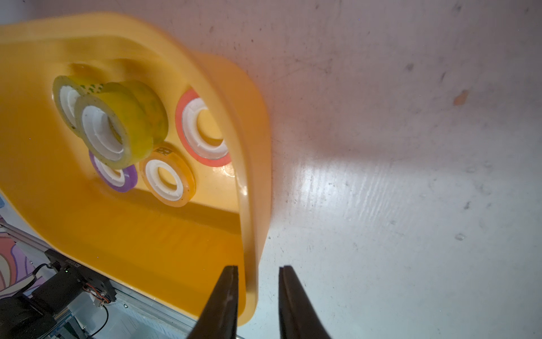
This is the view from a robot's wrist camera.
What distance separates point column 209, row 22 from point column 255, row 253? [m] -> 0.12 metres
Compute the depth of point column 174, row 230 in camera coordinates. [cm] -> 19 centimetres
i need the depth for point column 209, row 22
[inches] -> 4 inches
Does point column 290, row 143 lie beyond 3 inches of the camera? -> yes
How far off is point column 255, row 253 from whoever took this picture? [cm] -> 9 centimetres
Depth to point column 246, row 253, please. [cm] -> 9 centimetres
